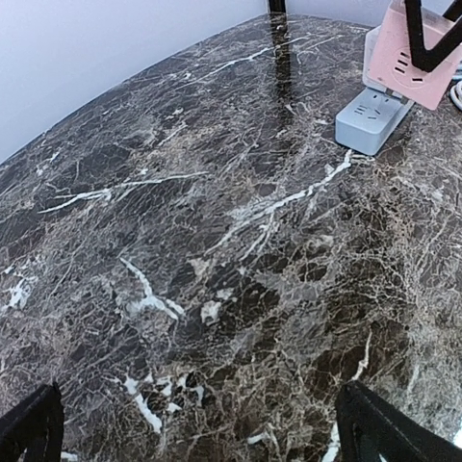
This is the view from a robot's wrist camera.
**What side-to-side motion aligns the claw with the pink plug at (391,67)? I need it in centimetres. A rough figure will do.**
right by 13 centimetres

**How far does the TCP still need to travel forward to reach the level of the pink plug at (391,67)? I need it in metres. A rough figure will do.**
0.15 metres

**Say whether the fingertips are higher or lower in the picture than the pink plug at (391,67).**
lower

